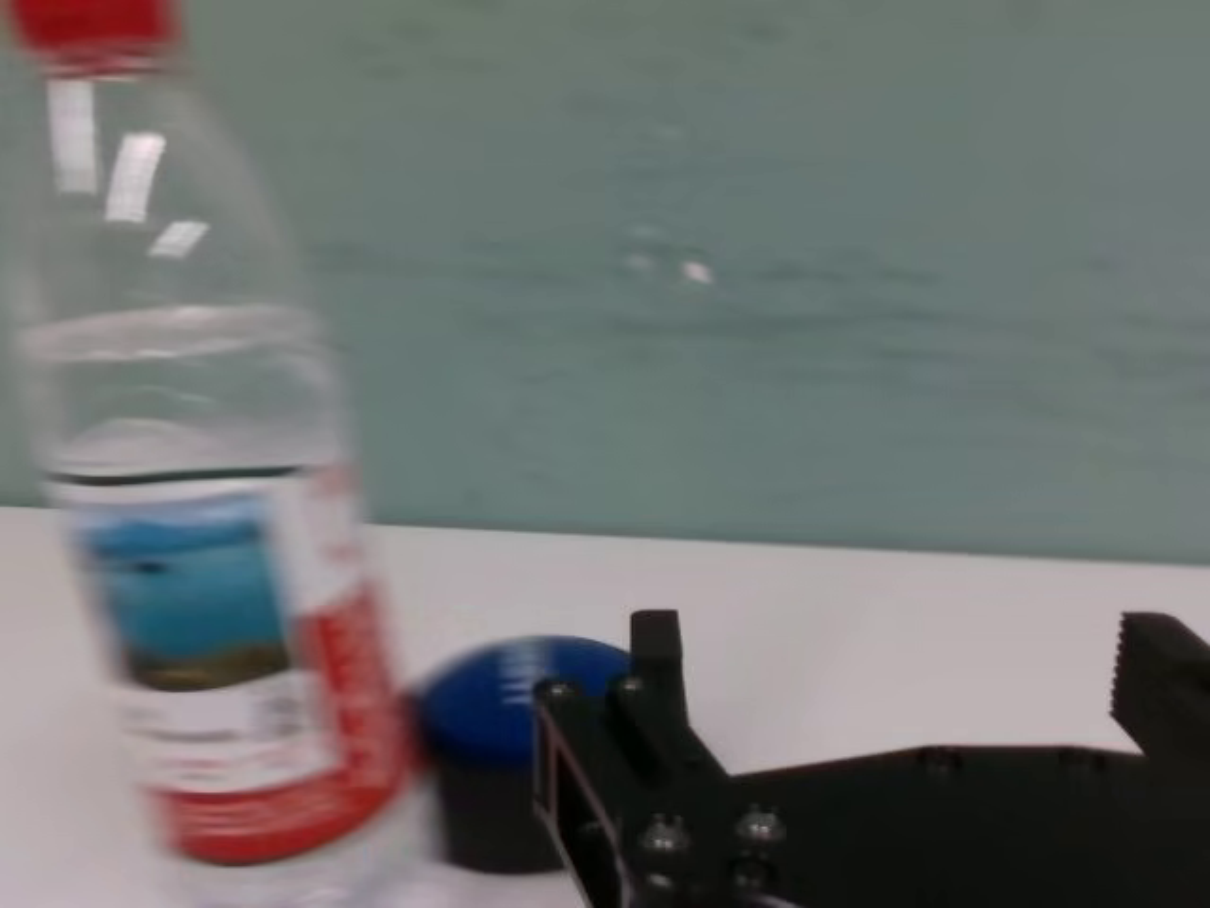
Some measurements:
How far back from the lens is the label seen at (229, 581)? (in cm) 23.6 cm
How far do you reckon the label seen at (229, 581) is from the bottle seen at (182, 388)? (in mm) 40 mm
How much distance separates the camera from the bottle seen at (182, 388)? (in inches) 8.9 in
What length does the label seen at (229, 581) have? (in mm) 86 mm
